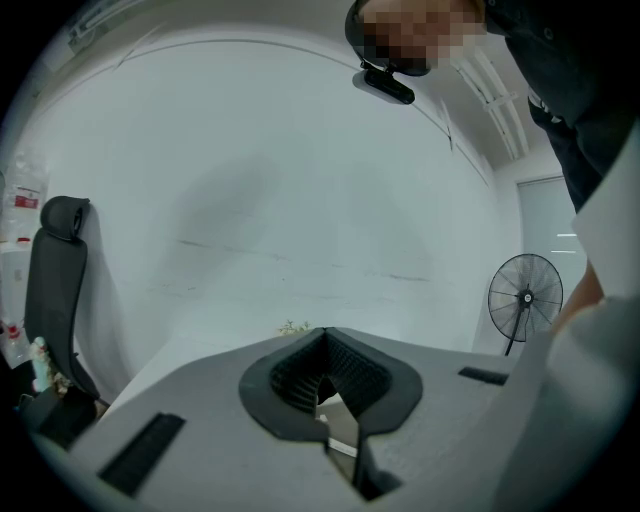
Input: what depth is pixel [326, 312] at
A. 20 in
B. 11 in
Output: A. 20 in
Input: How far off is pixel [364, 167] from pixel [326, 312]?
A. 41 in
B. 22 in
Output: B. 22 in
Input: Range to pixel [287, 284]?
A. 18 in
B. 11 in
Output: A. 18 in
